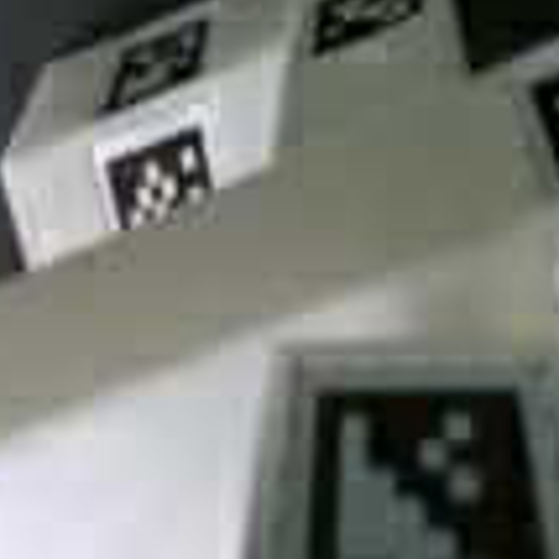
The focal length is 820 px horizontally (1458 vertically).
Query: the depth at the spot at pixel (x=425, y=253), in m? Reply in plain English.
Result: The camera sees the spot at pixel (x=425, y=253) at a depth of 0.097 metres.
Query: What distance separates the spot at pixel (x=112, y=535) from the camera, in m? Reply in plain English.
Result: The spot at pixel (x=112, y=535) lies at roughly 0.104 metres from the camera.
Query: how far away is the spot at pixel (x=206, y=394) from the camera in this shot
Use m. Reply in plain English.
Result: The z-distance from the camera to the spot at pixel (x=206, y=394) is 0.099 metres.
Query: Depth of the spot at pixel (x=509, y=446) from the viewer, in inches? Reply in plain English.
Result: The distance between the lens and the spot at pixel (x=509, y=446) is 2.9 inches.
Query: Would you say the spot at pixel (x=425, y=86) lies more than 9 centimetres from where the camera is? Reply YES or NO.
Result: YES
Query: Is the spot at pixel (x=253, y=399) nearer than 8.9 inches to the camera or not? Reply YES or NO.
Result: YES
